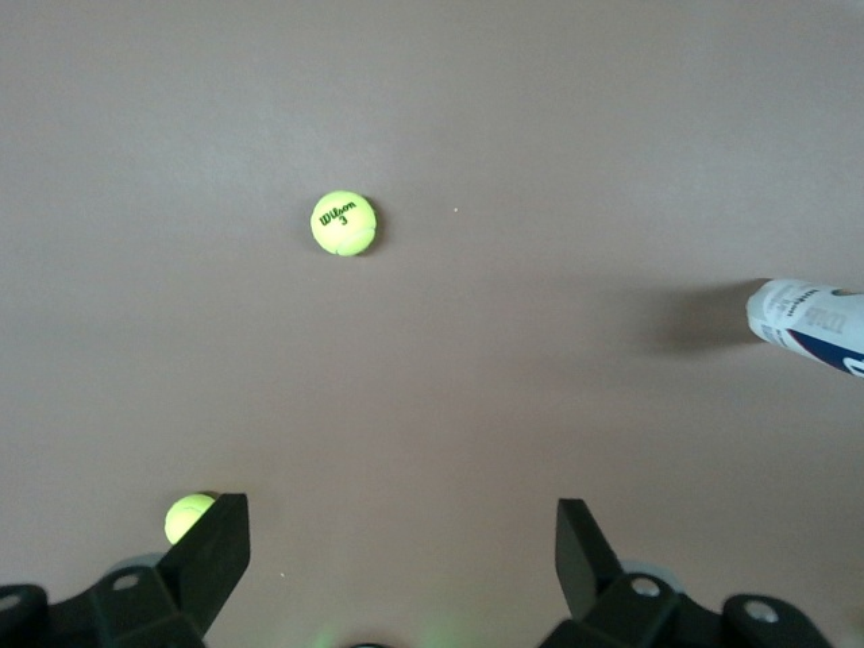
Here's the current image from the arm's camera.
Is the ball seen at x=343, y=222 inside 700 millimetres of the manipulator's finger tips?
yep
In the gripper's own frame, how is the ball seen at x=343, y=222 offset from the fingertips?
left 86 millimetres; up 140 millimetres; forward 391 millimetres
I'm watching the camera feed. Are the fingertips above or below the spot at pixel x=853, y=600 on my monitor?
above
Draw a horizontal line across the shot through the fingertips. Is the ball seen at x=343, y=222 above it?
yep
